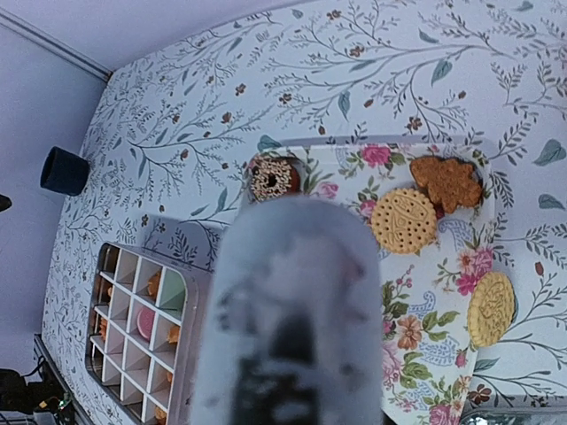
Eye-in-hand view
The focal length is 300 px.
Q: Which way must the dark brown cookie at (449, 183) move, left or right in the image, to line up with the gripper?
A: left
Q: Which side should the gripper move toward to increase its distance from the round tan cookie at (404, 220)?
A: left
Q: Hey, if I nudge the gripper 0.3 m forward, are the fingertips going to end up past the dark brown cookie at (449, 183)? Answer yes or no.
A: yes
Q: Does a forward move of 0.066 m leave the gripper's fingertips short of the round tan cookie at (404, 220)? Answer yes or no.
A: yes
